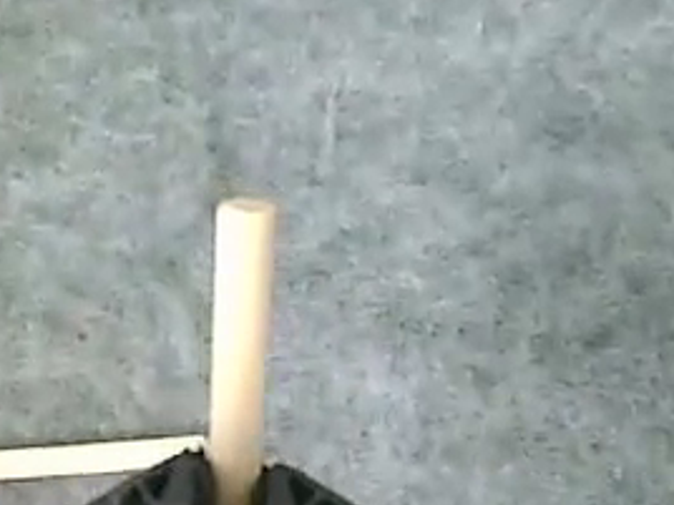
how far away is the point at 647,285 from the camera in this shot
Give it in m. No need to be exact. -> ~0.20 meters.
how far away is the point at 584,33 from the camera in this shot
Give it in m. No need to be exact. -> ~0.22 meters.
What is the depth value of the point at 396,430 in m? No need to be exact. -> ~0.21 meters.
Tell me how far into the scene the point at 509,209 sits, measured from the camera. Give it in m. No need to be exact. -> ~0.21 meters.
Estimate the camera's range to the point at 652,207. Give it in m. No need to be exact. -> ~0.21 meters.
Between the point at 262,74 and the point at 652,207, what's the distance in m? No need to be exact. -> ~0.08 meters.
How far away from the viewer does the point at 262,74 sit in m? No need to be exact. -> ~0.23 meters.
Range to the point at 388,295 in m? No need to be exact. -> ~0.21 meters.
